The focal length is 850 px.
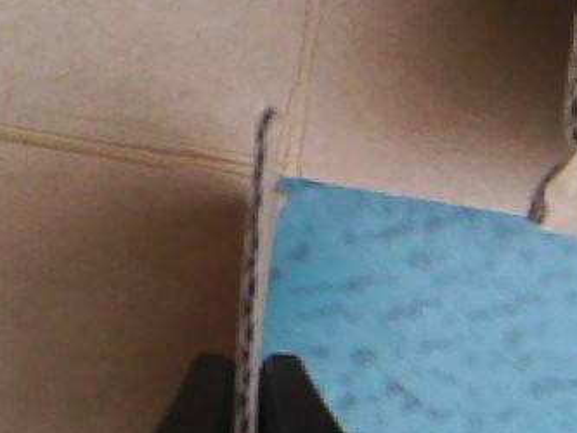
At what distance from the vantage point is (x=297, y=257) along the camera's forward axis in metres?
0.171

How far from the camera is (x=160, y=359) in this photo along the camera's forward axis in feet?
0.541

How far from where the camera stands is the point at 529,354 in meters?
0.183

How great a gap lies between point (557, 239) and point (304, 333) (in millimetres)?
56

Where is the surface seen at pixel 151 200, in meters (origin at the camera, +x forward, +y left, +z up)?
(0.161, 0.026, 0.003)

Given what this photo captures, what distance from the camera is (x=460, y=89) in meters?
0.172

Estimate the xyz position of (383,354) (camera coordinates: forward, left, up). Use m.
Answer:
(0.177, -0.019, -0.028)

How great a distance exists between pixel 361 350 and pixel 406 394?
13 millimetres

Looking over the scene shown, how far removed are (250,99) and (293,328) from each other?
4.7 cm

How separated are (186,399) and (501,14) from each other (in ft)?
0.352

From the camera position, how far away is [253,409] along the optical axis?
0.103 metres

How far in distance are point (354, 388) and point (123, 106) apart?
0.074m

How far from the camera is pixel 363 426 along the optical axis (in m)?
0.179

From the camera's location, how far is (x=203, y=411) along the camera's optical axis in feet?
0.329

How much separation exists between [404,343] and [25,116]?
8.8 cm

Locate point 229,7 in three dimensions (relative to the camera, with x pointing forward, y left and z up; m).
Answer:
(0.160, 0.011, 0.040)

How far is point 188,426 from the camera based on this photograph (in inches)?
3.80

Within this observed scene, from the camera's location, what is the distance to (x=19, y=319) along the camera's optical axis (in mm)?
159
